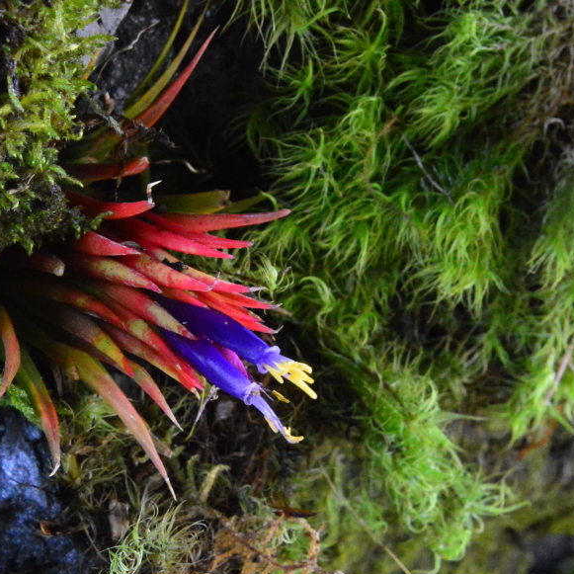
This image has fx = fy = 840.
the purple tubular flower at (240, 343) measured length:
4.2 cm.
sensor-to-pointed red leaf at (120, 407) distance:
19.3 cm.
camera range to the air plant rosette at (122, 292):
19.1 cm.
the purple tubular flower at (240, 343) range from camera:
18.8 cm.
